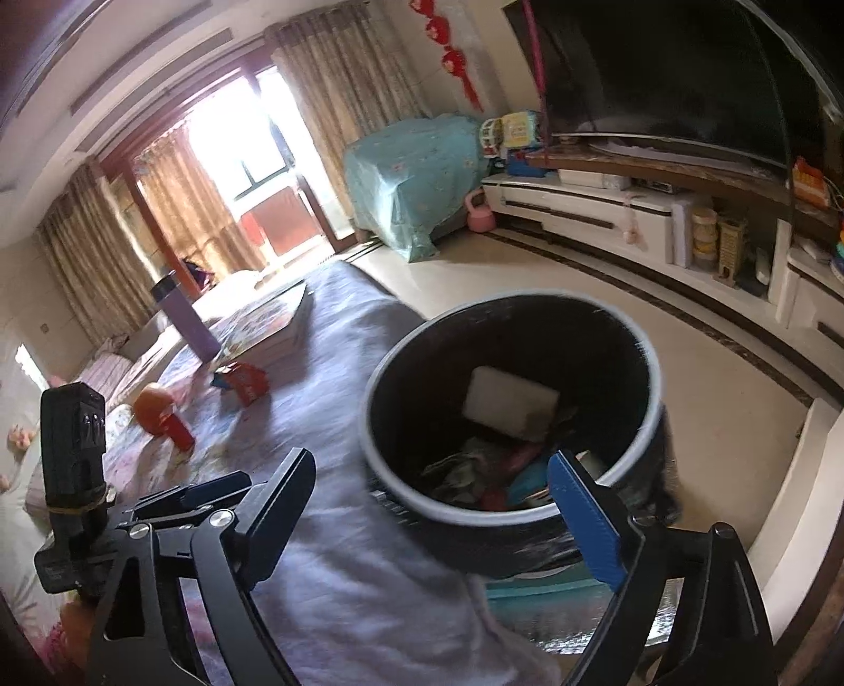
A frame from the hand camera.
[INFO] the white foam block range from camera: 27.5 centimetres
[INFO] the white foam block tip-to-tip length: 8.1 centimetres
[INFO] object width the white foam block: 5.2 centimetres
